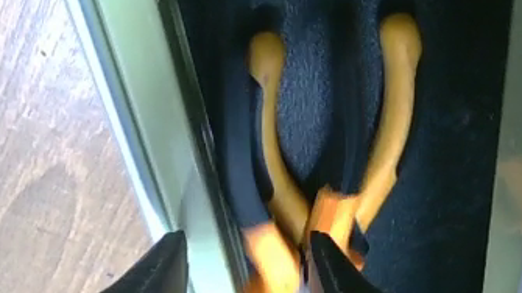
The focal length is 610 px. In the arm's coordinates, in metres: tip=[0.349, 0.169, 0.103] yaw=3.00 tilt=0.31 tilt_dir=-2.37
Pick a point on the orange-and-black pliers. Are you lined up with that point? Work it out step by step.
Orange-and-black pliers: pixel (276, 217)
Going straight down, the gripper lands at: (219, 134)
Error right in the picture ≈ 0.017 m
Error up in the picture ≈ -0.034 m
Picture right, in the arm's axes = (cos(yaw), sin(yaw)) = (cos(3.00), sin(3.00)) = (-0.990, 0.141)
Picture up, in the arm's axes = (-sin(yaw), cos(yaw)) = (-0.141, -0.990)
Move = error right × picture right + error up × picture up = 0.017 × (-0.990, 0.141) + (-0.034) × (-0.141, -0.990) = (-0.012, 0.036) m
Goal = tip + move = (0.349, 0.169) + (-0.012, 0.036) = (0.337, 0.205) m
Distance to move = √((-0.012)² + 0.036²) = 0.038 m
Lined up (within 0.02 m)? 0.038 ≥ 0.02, so no
